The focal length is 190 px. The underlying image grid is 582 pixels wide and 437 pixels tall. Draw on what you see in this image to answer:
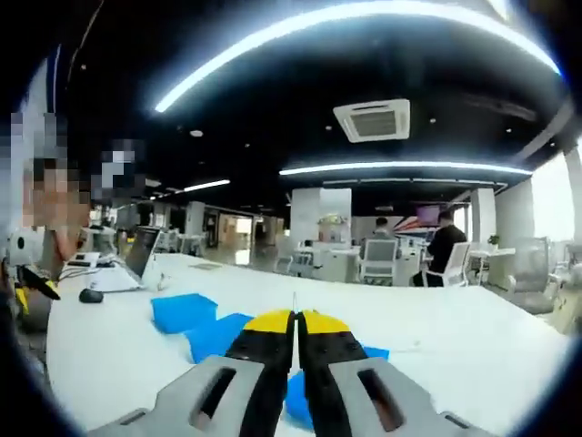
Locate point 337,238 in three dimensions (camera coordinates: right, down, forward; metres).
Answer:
(0.902, 0.354, 3.917)

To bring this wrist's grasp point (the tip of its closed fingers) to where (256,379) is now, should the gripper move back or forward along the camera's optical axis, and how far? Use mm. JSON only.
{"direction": "back", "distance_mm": 74}

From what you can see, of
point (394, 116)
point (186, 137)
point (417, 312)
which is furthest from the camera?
point (186, 137)

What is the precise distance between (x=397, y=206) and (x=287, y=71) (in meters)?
3.752

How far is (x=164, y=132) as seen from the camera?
253.1 cm

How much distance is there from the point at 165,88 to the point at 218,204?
10.259 feet

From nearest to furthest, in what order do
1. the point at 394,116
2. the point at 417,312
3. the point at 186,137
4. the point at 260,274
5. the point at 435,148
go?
1. the point at 417,312
2. the point at 260,274
3. the point at 394,116
4. the point at 435,148
5. the point at 186,137

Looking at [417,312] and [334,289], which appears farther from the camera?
[334,289]

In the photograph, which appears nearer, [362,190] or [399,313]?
[399,313]

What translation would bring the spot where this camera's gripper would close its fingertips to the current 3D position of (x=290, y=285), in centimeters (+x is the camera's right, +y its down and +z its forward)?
(-3.0, 26.2, 78.8)

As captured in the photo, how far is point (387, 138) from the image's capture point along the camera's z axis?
2.293m

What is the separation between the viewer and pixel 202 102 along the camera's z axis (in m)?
1.974

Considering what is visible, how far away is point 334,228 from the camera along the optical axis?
13.046 feet

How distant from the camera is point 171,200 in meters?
4.536

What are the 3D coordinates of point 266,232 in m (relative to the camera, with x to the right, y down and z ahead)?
(-0.592, 0.251, 4.143)

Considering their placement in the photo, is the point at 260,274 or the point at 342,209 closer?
the point at 260,274

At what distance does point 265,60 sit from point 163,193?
4579mm

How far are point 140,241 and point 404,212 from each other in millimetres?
4664

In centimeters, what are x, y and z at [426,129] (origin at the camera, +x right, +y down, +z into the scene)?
(177.5, -122.9, 193.5)

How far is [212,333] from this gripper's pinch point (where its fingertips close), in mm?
322

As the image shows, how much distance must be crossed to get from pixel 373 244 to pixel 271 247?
2292mm

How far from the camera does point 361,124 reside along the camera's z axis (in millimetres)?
2117

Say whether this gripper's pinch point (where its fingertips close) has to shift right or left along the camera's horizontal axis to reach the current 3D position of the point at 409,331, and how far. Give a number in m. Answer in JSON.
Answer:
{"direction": "right", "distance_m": 0.296}

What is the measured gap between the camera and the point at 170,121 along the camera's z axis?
7.463 feet

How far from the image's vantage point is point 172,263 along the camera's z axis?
1113mm

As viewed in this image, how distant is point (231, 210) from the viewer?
432.6 cm

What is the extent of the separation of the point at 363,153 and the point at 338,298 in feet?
9.316
